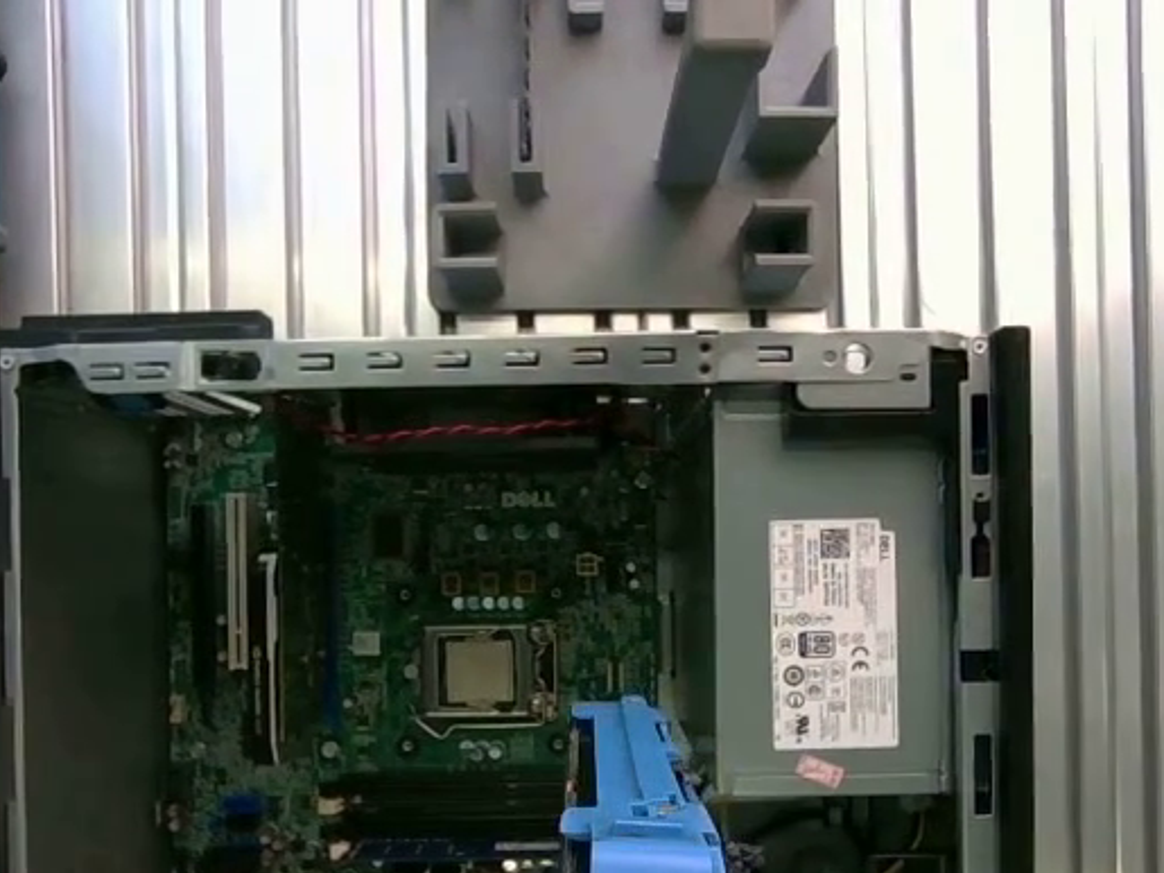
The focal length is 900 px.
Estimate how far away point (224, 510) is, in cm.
44.1
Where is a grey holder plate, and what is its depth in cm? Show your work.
Location: (563, 209)
Endpoints: (430, 156), (835, 156)
Span in pixels = 835 - 430 = 405 px
Actual span: about 20.4 cm
Distance = focal length * actual span / span in pixels = 900 * 20.4 / 405 = 45.3 cm
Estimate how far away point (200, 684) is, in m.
0.438
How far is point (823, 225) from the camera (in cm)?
45.4
